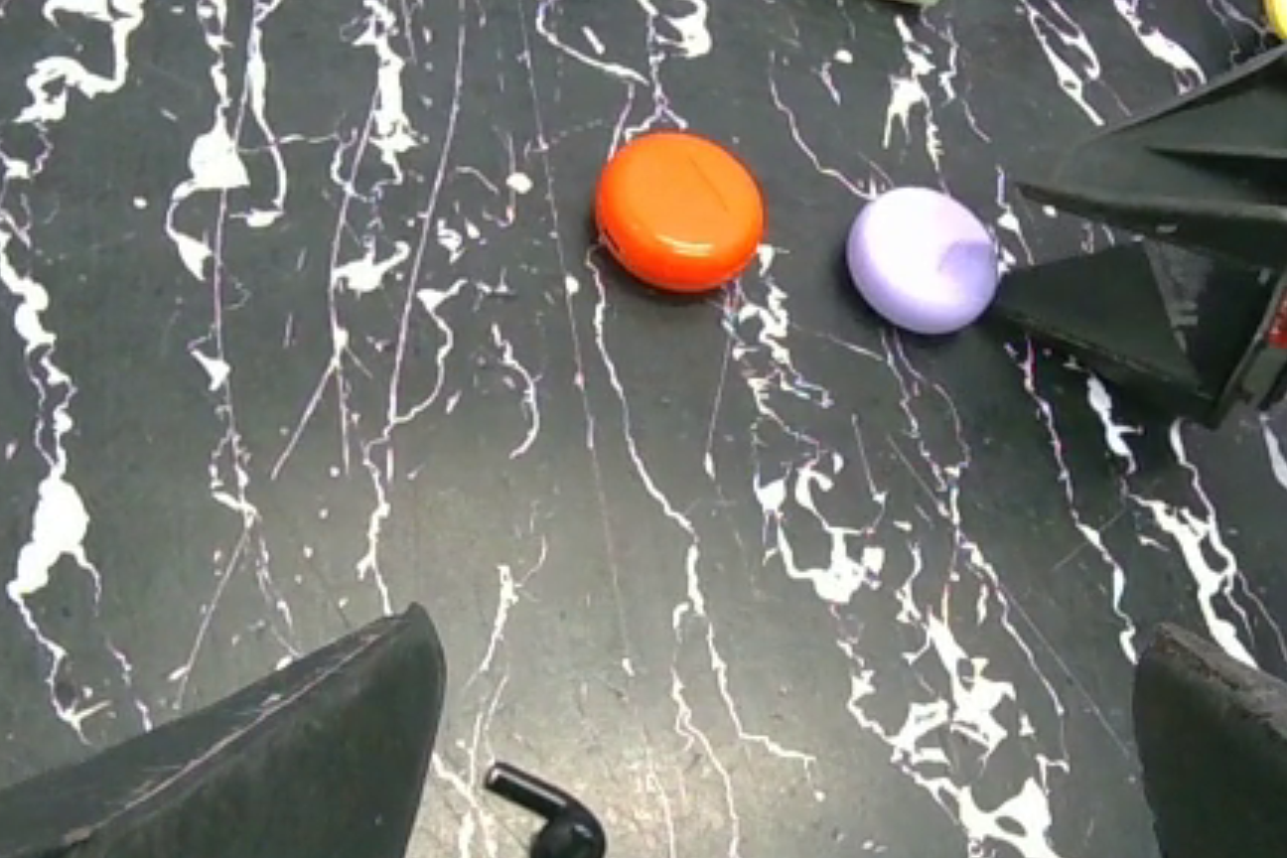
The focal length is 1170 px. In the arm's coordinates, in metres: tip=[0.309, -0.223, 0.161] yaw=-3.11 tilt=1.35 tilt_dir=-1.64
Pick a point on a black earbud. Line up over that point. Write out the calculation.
Black earbud: pixel (567, 847)
Spot straight below the gripper: (556, 835)
Error right in the image ≈ 0.003 m
Error up in the image ≈ -0.002 m
Image right, in the arm's axes = (cos(yaw), sin(yaw)) = (cos(-3.11), sin(-3.11)) = (-1.000, -0.032)
Image up, in the arm's axes = (-sin(yaw), cos(yaw)) = (0.032, -1.000)
Move = error right * image right + error up * image up = 0.003 * (-1.000, -0.032) + (-0.002) * (0.032, -1.000) = (-0.003, 0.002) m
New position = tip + move = (0.309, -0.223) + (-0.003, 0.002) = (0.306, -0.221) m
Distance to move = sqrt((-0.003)^2 + 0.002^2) = 0.004 m
Lined up before moving (within 0.02 m)? 0.004 < 0.02, so yes
